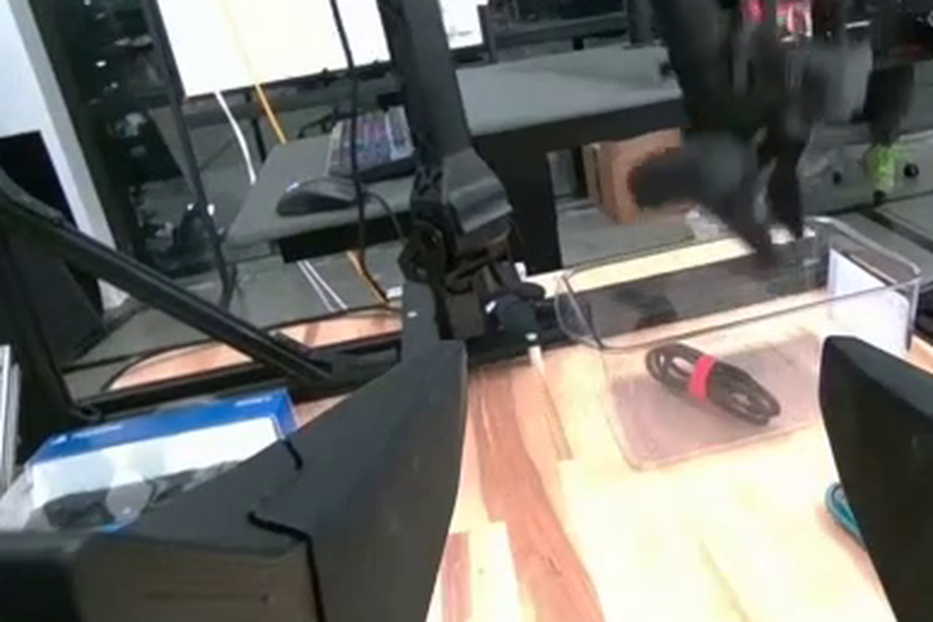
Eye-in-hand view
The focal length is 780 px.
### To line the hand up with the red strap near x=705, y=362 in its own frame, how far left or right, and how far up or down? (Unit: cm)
right: 6.9 centimeters, then down: 20.2 centimeters

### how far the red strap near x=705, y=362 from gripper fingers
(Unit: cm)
about 41.1 centimeters

